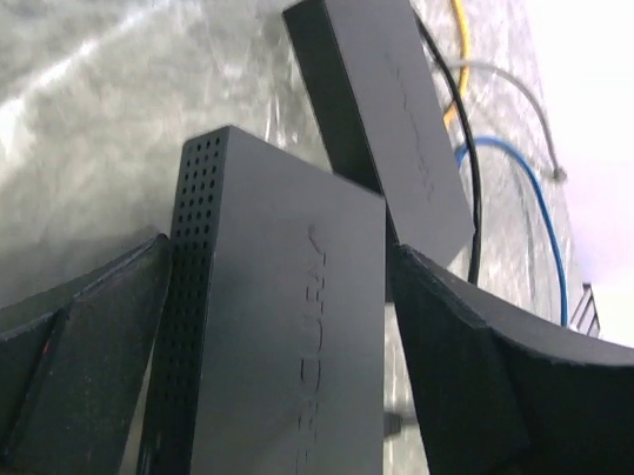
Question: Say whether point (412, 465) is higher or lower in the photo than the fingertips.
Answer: Lower

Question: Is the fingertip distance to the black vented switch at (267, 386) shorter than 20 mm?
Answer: No

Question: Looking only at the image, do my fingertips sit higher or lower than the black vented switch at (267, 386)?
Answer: Higher

